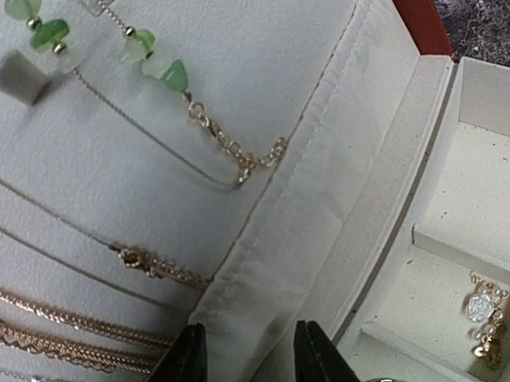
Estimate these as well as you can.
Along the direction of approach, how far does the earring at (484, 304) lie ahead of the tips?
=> Around 2.4 cm to go.
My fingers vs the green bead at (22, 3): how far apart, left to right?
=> Probably 5.0 cm left.
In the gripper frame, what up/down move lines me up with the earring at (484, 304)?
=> Go 3.0 cm down.
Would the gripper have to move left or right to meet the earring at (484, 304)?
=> Right.
